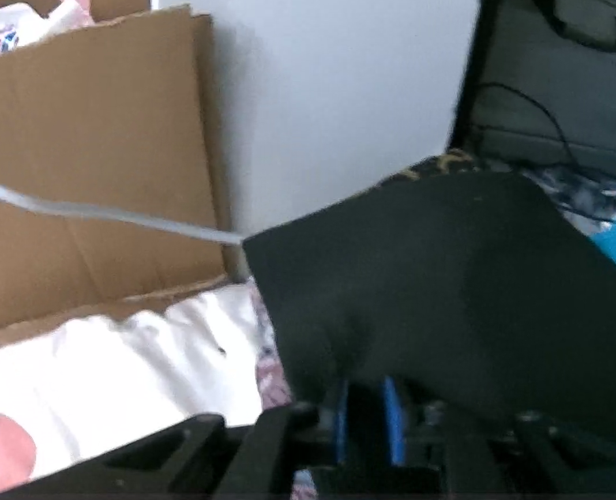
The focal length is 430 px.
When you look at this picture and think about how far things are from the camera, which would you say is nearer, the white bedding seen at (95, 371) or the surface at (222, 318)? -> The white bedding seen at (95, 371).
Can you tell me which is farther away, the white wall seen at (320, 52) or the cardboard box seen at (59, 157)? -> The white wall.
Depth of the grey bag seen at (567, 75) from the viewer? Round it. Spell it out. -> Forty-six centimetres.
Distance to the surface at (578, 45) exceeds distance to the surface at (33, 387) by how much? Round it. Spell it out. -> Twenty centimetres.
So how much further back is the surface at (79, 237) than the surface at (120, 23), then? Round it. Spell it out. -> Seven centimetres.
The surface at (174, 329) is how far from the camera? Round it. Spell it out. -> Twenty-eight centimetres.
Give me the depth of the surface at (207, 23). Round it. Spell it out. -> Twenty-two centimetres.
I want to know how far the surface at (174, 329) is from the cardboard box seen at (59, 157). Round it. Spell it out. -> Thirteen centimetres.
